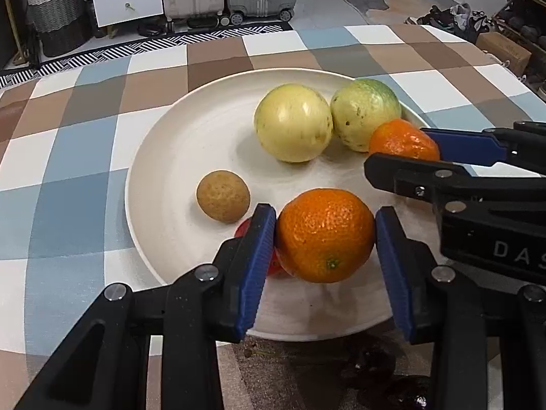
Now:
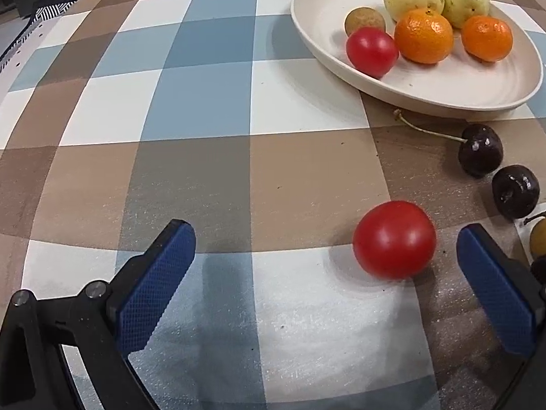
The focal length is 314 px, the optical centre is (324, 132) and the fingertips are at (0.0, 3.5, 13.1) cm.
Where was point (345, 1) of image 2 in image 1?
[209, 134]
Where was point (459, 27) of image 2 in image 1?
[361, 149]
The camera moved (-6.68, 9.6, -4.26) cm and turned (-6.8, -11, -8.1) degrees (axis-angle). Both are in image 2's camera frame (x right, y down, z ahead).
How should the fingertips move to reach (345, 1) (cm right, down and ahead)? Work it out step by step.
Same point in image 1: (209, 134)
Lens distortion: too large to triangulate
Depth by eye: about 29.7 cm
Right of the camera: about 2.2 cm
Down from the camera: about -13.2 cm
From the fingertips = (right, down, depth) - fingertips = (2.2, -13.2, 29.7) - (0.0, 3.5, 13.1) = (2.2, -16.7, 16.6) cm
Between the fingers? no
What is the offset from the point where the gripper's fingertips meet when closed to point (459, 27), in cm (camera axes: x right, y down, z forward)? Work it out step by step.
Same point in image 1: (361, 149)
Lens distortion: too large to triangulate
Depth by eye: about 28.1 cm
Right of the camera: about 13.6 cm
Down from the camera: about -10.5 cm
From the fingertips = (right, down, depth) - fingertips = (13.6, -10.5, 28.1) - (0.0, 3.5, 13.1) = (13.6, -14.0, 15.0) cm
Between the fingers? no
